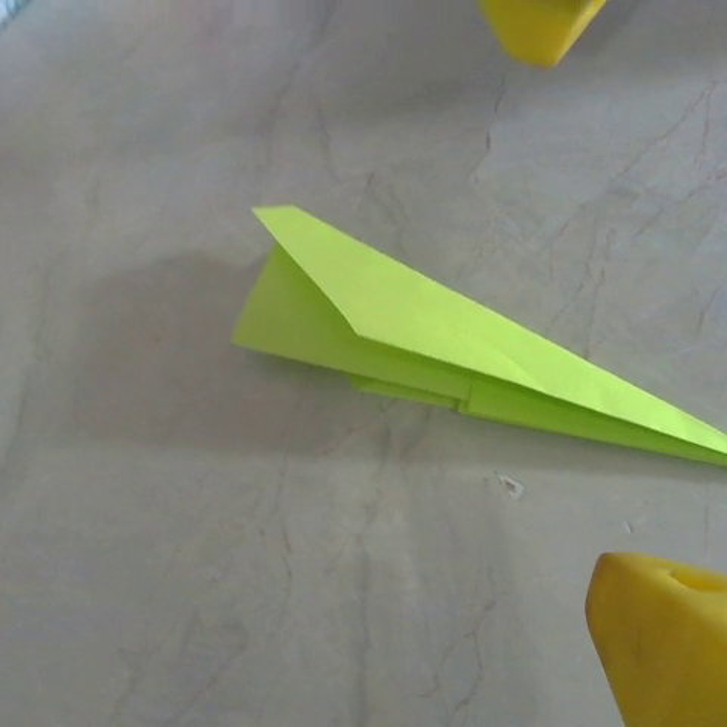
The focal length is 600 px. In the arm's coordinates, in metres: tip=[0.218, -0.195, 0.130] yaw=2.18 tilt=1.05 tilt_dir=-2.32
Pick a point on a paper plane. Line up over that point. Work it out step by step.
Paper plane: at (443, 341)
Where the gripper would land: (413, 660)
Gap right in the image ≈ 0.027 m
Gap up in the image ≈ 0.092 m
Image right, in the arm's axes = (cos(yaw), sin(yaw)) = (cos(2.18), sin(2.18)) = (-0.572, 0.820)
Image up, in the arm's axes = (-sin(yaw), cos(yaw)) = (-0.820, -0.572)
Move = gap right × image right + gap up × image up = 0.027 × (-0.572, 0.820) + 0.092 × (-0.820, -0.572) = (-0.091, -0.030) m
Target = tip + move = (0.218, -0.195) + (-0.091, -0.030) = (0.127, -0.225) m
Distance to move = √((-0.091)² + (-0.030)²) = 0.096 m
Lined up before the move (within 0.02 m)? 0.096 ≥ 0.02, so no
